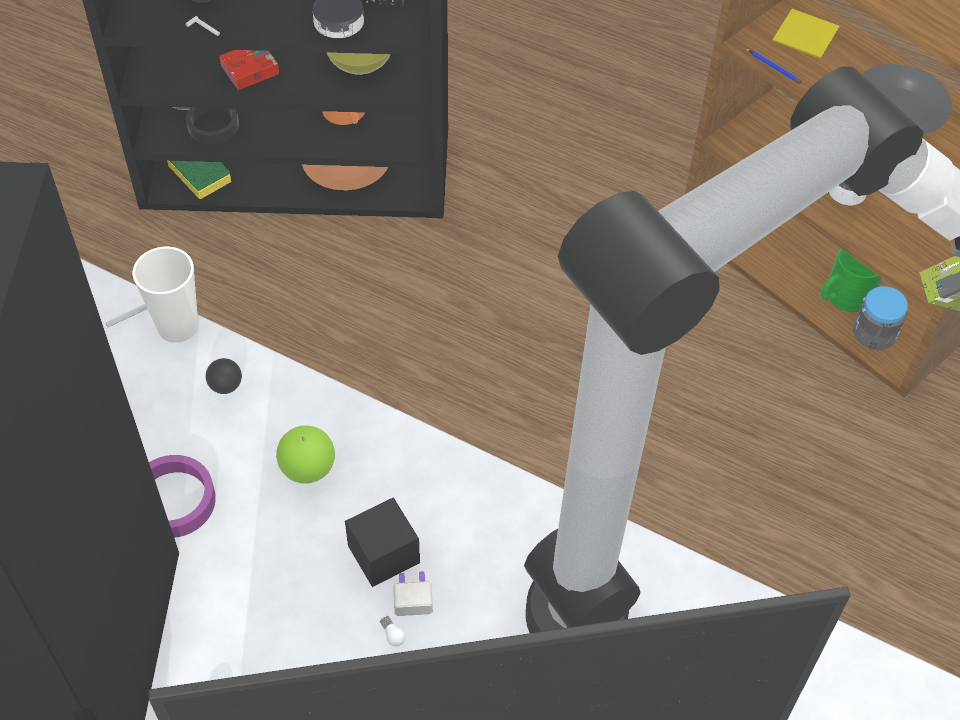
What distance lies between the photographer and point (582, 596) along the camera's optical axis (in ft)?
4.82

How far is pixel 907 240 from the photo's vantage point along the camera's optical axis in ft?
8.14

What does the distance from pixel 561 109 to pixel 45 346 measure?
1.99 metres

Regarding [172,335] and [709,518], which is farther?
[709,518]

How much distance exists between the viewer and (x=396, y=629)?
1564 millimetres

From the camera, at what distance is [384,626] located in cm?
157.3

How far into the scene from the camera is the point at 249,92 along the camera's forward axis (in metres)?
2.58

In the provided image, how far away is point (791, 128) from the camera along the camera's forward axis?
140.9cm

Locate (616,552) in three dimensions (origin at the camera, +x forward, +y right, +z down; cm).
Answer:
(142.8, 13.3, 18.8)

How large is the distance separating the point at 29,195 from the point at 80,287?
0.440 feet

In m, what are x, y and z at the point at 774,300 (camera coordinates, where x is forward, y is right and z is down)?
(2.714, 0.547, -0.110)

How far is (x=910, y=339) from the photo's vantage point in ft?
8.70

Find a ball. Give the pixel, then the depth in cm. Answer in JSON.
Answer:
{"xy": [223, 376], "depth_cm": 172.2}

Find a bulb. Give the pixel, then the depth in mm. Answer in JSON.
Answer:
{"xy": [392, 632], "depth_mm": 1561}

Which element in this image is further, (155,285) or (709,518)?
(709,518)

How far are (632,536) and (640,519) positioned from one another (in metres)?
0.80

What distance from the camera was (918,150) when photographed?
54.88 inches

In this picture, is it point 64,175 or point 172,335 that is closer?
point 172,335

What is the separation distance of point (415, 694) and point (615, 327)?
0.34 m
